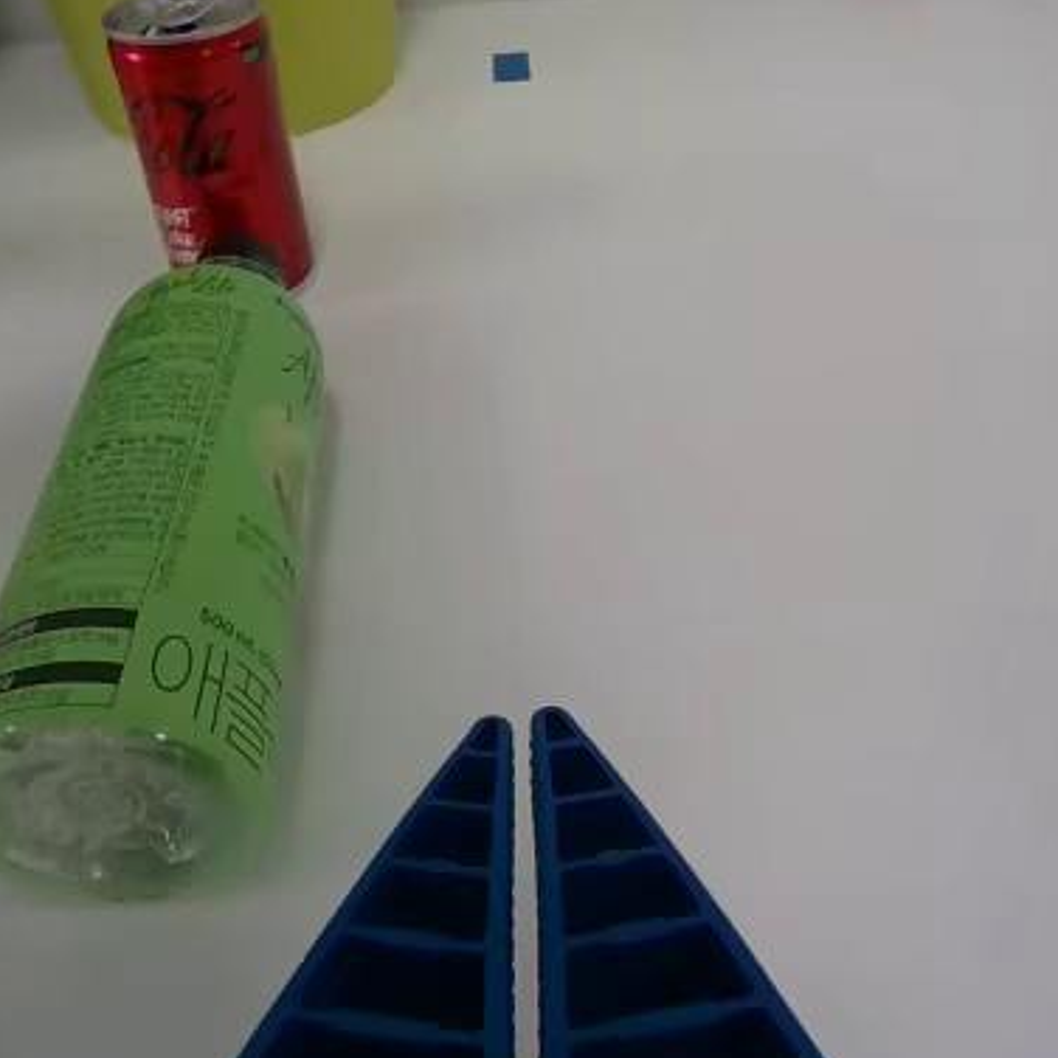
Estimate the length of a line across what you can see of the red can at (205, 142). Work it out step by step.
Actual span ≈ 4.7 cm
Edges: (141, 155), (282, 127)
Apparent span = sqrt((282 - 141)^2 + (155 - 127)^2) = 144 px
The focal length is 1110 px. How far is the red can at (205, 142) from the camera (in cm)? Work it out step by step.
Distance = focal length * actual span / apparent span = 1110 * 4.7 / 144 = 36.2 cm
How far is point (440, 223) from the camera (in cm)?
45.0
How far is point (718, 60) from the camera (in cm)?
56.9
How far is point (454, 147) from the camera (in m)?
0.50
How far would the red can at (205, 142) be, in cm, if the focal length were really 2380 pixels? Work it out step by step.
Distance = focal length * actual span / apparent span = 2380 * 4.7 / 144 = 77.7 cm
